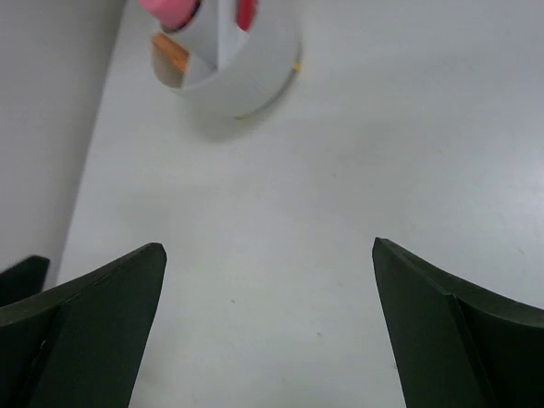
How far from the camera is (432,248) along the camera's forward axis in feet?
0.945

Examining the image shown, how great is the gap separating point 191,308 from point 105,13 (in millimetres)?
592

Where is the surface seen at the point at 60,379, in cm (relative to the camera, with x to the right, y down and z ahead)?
(-4.6, 3.9, 8.1)

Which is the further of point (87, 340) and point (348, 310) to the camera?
point (348, 310)

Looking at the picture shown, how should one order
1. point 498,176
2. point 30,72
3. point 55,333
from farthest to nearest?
point 30,72 > point 498,176 > point 55,333

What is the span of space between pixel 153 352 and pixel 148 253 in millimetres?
349

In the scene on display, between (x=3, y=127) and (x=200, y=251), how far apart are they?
388mm

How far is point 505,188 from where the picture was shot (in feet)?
0.881

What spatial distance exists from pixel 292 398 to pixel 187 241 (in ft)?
0.689

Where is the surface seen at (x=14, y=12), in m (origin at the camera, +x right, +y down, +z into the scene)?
(-0.397, -0.295, 0.566)

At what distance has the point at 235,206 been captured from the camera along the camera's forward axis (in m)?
0.411

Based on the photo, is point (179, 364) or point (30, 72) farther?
point (30, 72)

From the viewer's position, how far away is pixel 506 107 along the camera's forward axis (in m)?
0.280

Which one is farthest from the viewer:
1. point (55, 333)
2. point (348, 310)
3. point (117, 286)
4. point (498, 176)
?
point (348, 310)

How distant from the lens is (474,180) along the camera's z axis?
0.924ft

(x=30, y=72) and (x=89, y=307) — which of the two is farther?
(x=30, y=72)

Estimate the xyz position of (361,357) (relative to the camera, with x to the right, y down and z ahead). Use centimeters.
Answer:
(7.4, 12.7, 30.1)

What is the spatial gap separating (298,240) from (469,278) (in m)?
0.152

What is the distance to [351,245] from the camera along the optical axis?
12.86 inches

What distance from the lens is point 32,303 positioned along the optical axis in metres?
0.087

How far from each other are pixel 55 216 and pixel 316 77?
0.494 metres

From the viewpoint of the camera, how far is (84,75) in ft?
2.149

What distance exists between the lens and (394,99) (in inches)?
13.12
